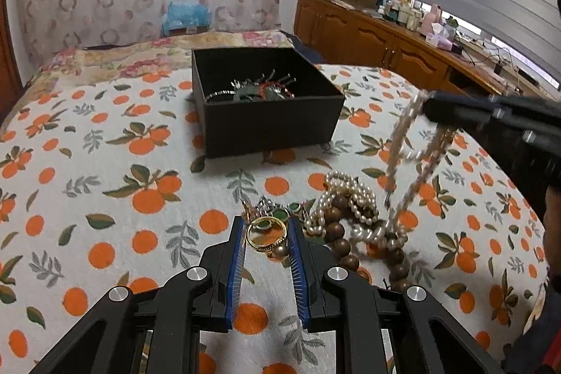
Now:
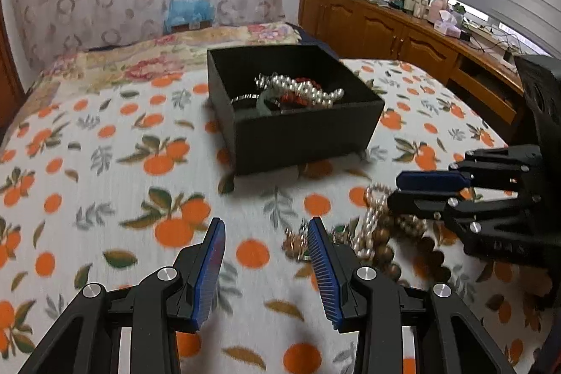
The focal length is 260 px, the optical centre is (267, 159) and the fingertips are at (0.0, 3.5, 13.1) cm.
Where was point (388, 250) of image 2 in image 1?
[339, 227]
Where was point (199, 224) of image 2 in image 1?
[170, 195]
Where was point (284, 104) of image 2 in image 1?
[255, 99]
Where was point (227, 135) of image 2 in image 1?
[202, 123]
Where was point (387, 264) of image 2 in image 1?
[337, 240]
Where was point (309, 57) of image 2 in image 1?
[283, 58]
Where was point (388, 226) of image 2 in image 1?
[340, 207]
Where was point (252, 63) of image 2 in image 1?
[230, 62]
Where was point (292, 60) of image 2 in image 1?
[267, 61]
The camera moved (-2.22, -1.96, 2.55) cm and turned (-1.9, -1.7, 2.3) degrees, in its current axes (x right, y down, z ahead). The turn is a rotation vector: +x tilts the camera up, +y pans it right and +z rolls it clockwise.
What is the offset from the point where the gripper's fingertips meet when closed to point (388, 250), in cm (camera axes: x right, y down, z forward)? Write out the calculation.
Same point in image 1: (339, 227)
Lens distortion: too large to triangulate
Depth ≈ 15.3 cm
Right of the camera ≈ 8.1 cm
Down from the camera ≈ 6.0 cm
From the fingertips = (right, down, depth) − fingertips = (8.1, 6.0, 15.3) − (0.0, 3.5, 13.1) = (8.1, 2.5, 2.2) cm
Between the fingers? no
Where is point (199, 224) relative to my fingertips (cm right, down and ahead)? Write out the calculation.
Same point in image 1: (170, 195)
Lens distortion: small
With the camera's turn undone = (170, 195) rotated by (1.9, 1.7, -2.3) degrees = (180, 190)
Shift in y = 190 − 224 = -34 px
Pixels from centre = 190 − 159 = 31 px
Depth = (focal length × move down − pixels from centre × move ahead) ÷ shift = (260 × (-1.96) − 31 × 2.55) ÷ (-34) = (-509.6 − 79.05) ÷ (-34) = -588.65 ÷ (-34) = 17.3 cm
Right of the camera ≈ -4.7 cm
Down from the camera ≈ 4.5 cm
From the fingertips = (right, down, depth) − fingertips = (-4.7, 4.5, 17.3) − (0.0, 3.5, 13.1) = (-4.7, 1.0, 4.2) cm
Between the fingers? no
